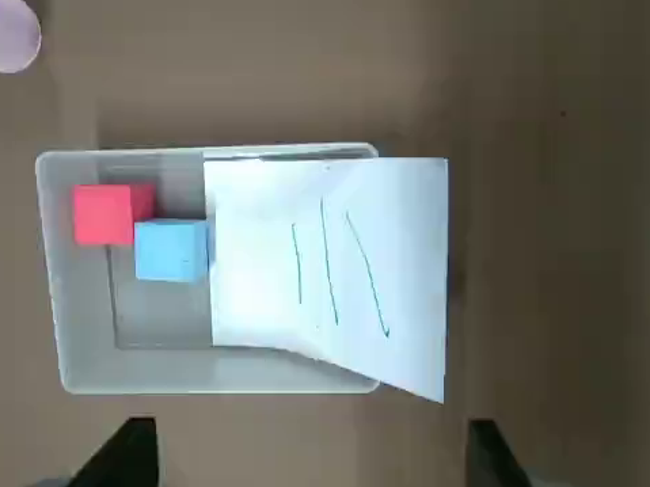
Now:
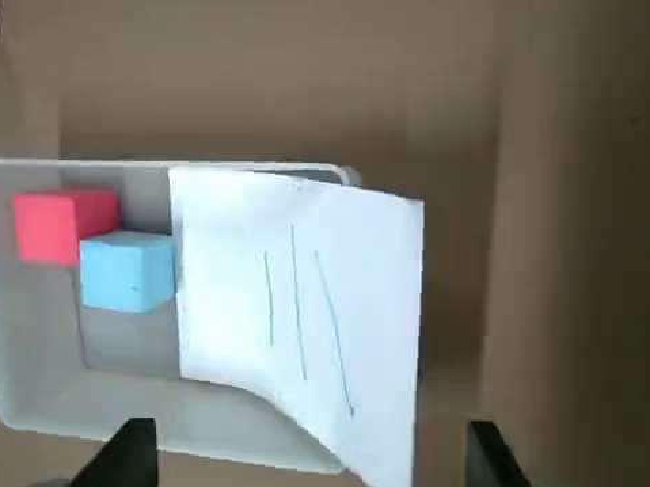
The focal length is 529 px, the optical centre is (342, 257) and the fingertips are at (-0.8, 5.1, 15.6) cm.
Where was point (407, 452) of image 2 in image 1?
[441, 359]
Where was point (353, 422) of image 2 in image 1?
[385, 342]
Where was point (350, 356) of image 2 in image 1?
[385, 289]
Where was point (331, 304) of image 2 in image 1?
[365, 256]
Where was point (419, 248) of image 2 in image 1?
[445, 201]
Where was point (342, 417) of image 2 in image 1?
[377, 341]
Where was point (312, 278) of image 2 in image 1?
[345, 238]
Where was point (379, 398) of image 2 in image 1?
[413, 319]
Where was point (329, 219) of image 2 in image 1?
[360, 189]
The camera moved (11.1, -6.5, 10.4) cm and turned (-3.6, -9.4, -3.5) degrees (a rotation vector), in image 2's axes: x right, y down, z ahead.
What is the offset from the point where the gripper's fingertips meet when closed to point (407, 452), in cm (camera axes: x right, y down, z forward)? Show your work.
In image 1: (441, 359)
Lens distortion: small
Corrected for the turn = (441, 359) rotated by (3.6, 9.4, 3.5) degrees = (527, 337)
Shift in x = 527 − 407 = 120 px
Pixels from centre = 527 − 342 = 185 px
Depth = (focal length × move right − pixels from centre × move ahead) ÷ shift = (529 × 11.1 − 185 × 10.4) ÷ 120 = (5871.9 − 1924) ÷ 120 = 3947.9 ÷ 120 = 32.9 cm
Right of the camera = (x − centre x) × depth ÷ focal length = (407 − 342) × 32.9 ÷ 529 = 4.0 cm
Down from the camera = (y − centre y) × depth ÷ focal length = (452 − 257) × 32.9 ÷ 529 = 12.1 cm
From the fingertips = (right, down, depth) − fingertips = (4.0, 12.1, 32.9) − (-0.8, 5.1, 15.6) = (4.8, 7.0, 17.3) cm
Would the fingertips close on that exact spot? no
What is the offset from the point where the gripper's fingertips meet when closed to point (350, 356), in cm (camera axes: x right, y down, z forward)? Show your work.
In image 1: (385, 289)
Lens distortion: small
Corrected for the turn = (385, 289) rotated by (3.6, 9.4, 3.5) degrees = (473, 261)
Shift in x = 473 − 350 = 123 px
Pixels from centre = 473 − 342 = 131 px
Depth = (focal length × move right − pixels from centre × move ahead) ÷ shift = (529 × 11.1 − 131 × 10.4) ÷ 123 = (5871.9 − 1362.4) ÷ 123 = 4509.5 ÷ 123 = 36.7 cm
Right of the camera = (x − centre x) × depth ÷ focal length = (350 − 342) × 36.7 ÷ 529 = 0.6 cm
Down from the camera = (y − centre y) × depth ÷ focal length = (356 − 257) × 36.7 ÷ 529 = 6.9 cm
From the fingertips = (right, down, depth) − fingertips = (0.6, 6.9, 36.7) − (-0.8, 5.1, 15.6) = (1.4, 1.8, 21.1) cm
Would the fingertips close on that exact spot? no
